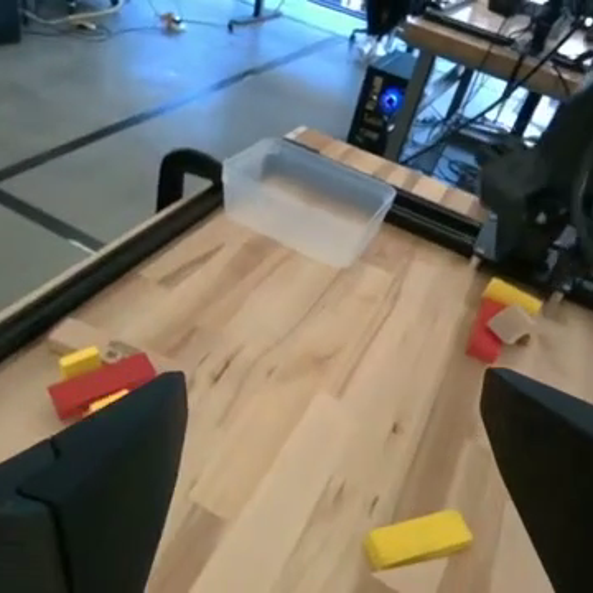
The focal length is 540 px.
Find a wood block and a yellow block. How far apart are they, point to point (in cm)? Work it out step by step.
Wood block: pixel (79, 361), depth ≈ 41.0 cm
Yellow block: pixel (432, 536), depth ≈ 37.3 cm
Gap in the image plane ≈ 28.7 cm
Depth gap = 41.0 - 37.3 = 3.7 cm
Straight-line distance = √(gap in the image plane² + depth gap²) = √(28.7² + 3.7²) = 28.9 cm
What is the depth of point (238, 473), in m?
0.397
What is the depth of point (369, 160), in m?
0.858
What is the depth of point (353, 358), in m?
0.515
